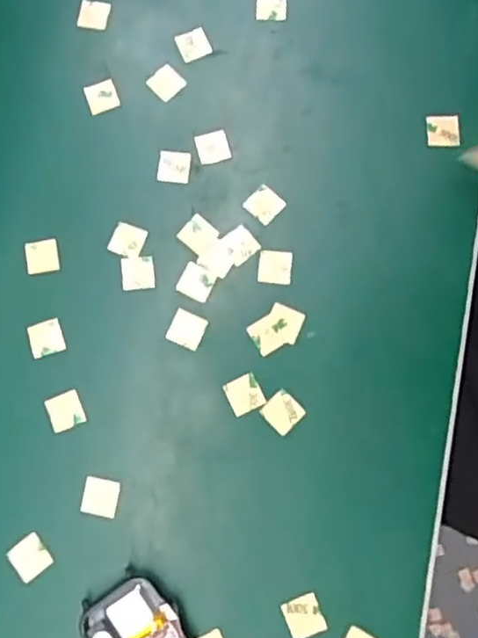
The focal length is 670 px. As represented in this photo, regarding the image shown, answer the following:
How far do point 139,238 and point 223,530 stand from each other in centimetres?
14.0

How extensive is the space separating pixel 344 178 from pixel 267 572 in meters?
0.186

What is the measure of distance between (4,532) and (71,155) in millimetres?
182

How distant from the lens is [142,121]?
0.331m

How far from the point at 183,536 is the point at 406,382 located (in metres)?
0.122

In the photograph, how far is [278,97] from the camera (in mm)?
331

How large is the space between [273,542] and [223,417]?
0.058 m

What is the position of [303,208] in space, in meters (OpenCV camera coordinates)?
(0.031, -0.054, 0.326)

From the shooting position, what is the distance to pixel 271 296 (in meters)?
0.321

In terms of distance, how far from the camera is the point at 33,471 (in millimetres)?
310

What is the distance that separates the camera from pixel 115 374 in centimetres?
31.6

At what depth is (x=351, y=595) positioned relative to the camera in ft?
1.000

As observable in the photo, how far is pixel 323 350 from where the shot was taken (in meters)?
0.318

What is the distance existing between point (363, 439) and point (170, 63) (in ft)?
0.681

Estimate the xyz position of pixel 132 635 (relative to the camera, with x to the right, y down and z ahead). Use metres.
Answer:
(-0.046, 0.133, 0.294)

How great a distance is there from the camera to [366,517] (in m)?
0.309

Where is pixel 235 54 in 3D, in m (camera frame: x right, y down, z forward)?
(-0.002, -0.137, 0.337)

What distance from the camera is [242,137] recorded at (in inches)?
13.01
